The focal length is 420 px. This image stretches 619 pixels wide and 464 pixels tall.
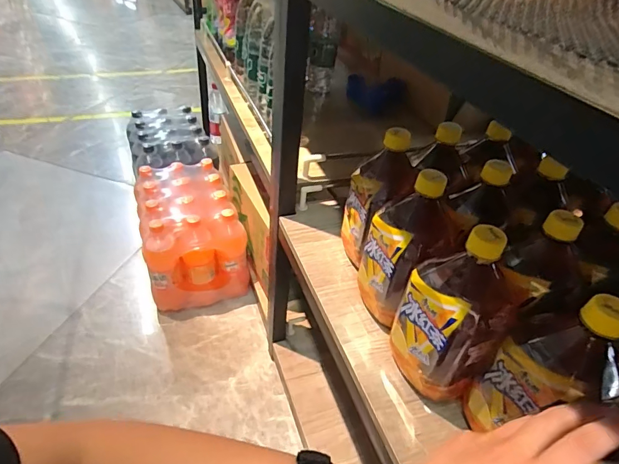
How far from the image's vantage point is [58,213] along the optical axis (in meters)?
1.41

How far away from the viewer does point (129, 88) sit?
8.067 ft

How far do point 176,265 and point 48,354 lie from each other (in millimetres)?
343

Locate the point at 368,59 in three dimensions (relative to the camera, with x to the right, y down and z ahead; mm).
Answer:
(180, -528, 1283)

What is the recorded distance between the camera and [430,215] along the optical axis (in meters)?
0.44

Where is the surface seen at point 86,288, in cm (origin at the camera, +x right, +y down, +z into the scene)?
(-60.0, 15.2, 111.3)

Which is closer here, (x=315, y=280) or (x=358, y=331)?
(x=358, y=331)

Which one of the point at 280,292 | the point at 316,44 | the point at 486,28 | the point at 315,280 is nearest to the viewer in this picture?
the point at 486,28

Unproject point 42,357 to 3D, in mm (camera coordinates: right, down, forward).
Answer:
(-596, 280, 920)

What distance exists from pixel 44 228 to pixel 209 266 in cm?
72.8

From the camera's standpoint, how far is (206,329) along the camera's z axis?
102.1 cm

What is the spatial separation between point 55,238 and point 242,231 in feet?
2.37

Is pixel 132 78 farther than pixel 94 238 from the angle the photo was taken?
Yes

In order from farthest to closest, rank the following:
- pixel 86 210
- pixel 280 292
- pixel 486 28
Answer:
pixel 86 210 > pixel 280 292 > pixel 486 28

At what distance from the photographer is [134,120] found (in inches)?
54.98

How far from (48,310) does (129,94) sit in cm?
176.5

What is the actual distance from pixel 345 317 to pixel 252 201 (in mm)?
623

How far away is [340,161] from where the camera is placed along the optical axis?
0.75 metres

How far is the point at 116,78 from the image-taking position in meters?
2.49

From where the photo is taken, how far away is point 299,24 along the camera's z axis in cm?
53.1

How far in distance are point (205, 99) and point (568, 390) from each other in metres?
1.62

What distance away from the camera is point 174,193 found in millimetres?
1033

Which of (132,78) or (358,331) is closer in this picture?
(358,331)
